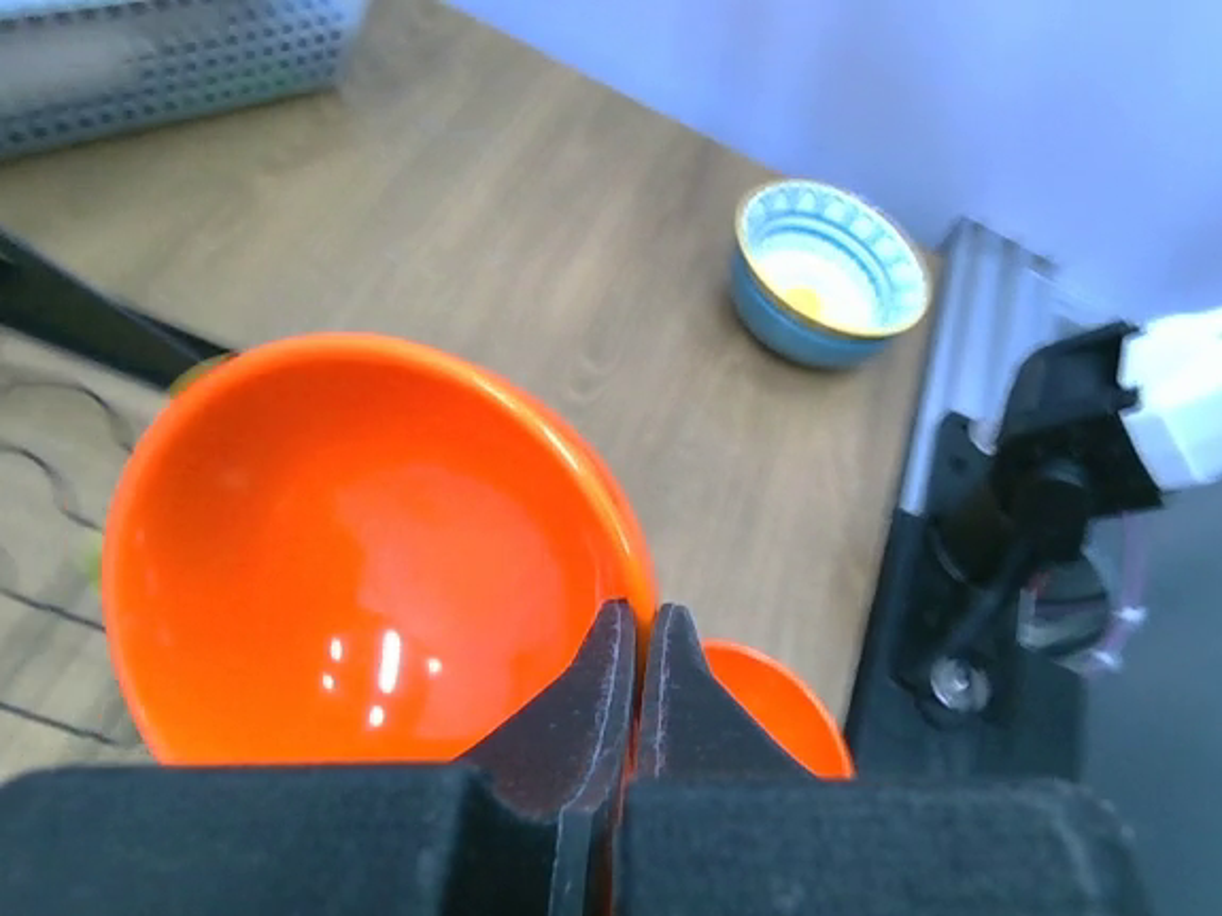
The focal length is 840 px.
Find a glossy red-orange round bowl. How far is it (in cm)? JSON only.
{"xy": [362, 551], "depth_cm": 18.3}
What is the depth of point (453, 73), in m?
0.561
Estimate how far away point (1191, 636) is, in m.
0.514
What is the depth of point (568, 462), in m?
0.139
